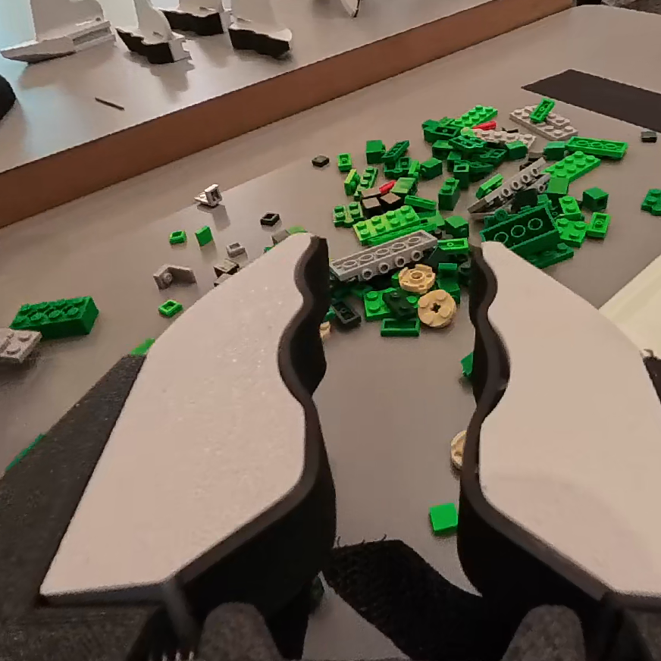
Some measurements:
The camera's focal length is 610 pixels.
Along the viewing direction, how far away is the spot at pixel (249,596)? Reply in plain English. 7.2 cm or so.
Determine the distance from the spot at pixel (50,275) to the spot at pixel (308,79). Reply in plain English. About 22.3 cm.
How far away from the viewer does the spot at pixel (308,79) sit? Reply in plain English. That's 43.3 cm.
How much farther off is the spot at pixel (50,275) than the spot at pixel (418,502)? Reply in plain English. Looks like 13.9 cm.
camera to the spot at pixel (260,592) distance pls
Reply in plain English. Its depth is about 7.3 cm.
